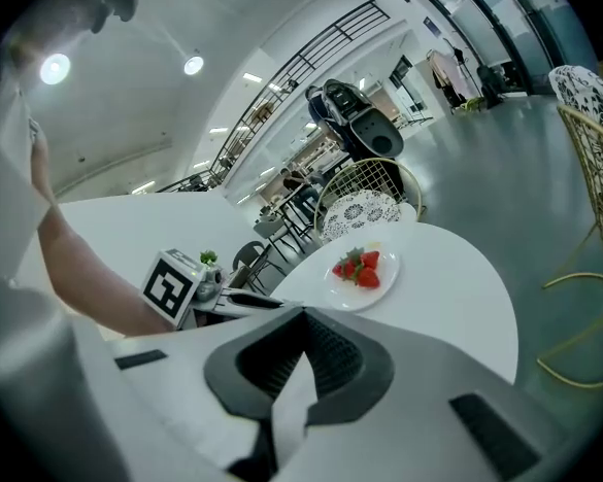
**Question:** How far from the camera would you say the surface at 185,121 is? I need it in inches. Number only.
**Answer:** 132.7

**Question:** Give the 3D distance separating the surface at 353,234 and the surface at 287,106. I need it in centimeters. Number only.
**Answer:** 462.7

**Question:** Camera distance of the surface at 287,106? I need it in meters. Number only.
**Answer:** 3.319

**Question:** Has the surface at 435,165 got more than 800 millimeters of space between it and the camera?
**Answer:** yes

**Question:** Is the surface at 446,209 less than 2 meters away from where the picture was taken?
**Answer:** yes

